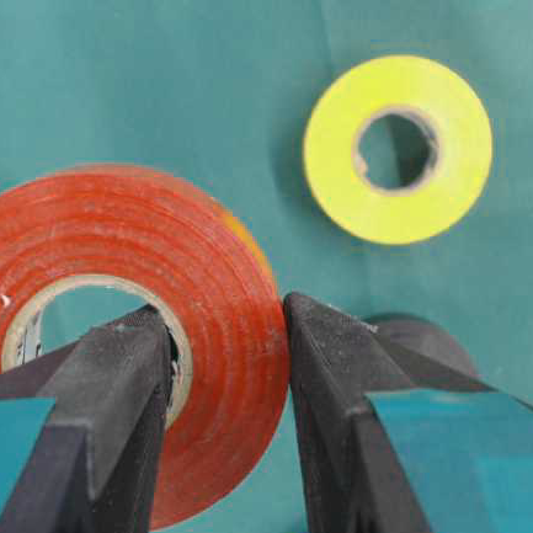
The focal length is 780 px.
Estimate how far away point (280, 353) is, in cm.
14.3
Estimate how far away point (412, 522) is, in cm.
7.1
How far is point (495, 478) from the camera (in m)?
0.076
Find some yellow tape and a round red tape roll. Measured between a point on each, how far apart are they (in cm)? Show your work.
Yellow tape: at (417, 89), depth ≈ 31.4 cm
Round red tape roll: at (136, 224), depth ≈ 13.4 cm
Offset in the image plane ≈ 11.6 cm
Depth offset = 31.4 − 13.4 = 18.0 cm
Total distance = √(offset in the image plane² + depth offset²) = √(11.6² + 18.0²) = 21.4 cm
